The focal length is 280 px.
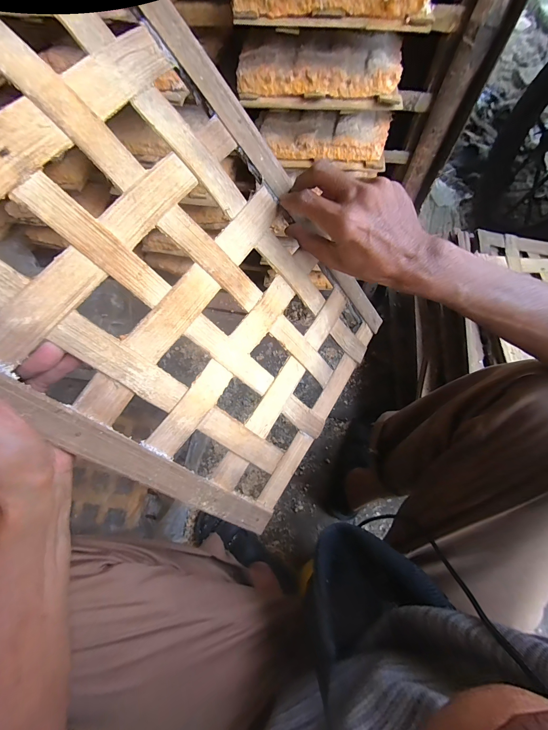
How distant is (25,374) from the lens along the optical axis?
20.7cm

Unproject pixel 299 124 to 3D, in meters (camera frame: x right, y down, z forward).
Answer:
(0.044, -0.405, 0.476)

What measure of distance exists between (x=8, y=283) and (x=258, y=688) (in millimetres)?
495

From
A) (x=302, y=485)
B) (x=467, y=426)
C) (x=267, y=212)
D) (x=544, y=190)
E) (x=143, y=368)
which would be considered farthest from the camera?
(x=544, y=190)

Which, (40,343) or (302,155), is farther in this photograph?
(302,155)

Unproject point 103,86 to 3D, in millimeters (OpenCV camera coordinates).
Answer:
(-126, -206, 208)

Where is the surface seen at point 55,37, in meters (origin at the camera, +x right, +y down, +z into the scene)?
(-0.151, -0.226, 0.195)

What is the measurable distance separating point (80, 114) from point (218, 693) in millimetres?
581

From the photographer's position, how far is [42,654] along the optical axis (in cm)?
22.1

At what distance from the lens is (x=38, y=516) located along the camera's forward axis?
0.193m

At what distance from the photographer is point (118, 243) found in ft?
0.730

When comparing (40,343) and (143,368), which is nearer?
(40,343)

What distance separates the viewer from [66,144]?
200mm

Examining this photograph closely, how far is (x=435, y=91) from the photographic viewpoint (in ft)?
1.325

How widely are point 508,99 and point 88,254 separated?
67.01 inches

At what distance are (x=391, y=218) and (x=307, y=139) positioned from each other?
0.300 m

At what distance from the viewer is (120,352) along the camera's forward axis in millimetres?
232

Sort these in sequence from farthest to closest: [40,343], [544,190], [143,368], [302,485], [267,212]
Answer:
[544,190] → [302,485] → [267,212] → [143,368] → [40,343]

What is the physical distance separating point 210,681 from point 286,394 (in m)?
0.345

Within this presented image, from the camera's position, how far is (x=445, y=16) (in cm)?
34.9

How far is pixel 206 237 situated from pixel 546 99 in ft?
4.248

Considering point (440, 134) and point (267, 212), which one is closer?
point (267, 212)

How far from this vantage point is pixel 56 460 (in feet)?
0.678
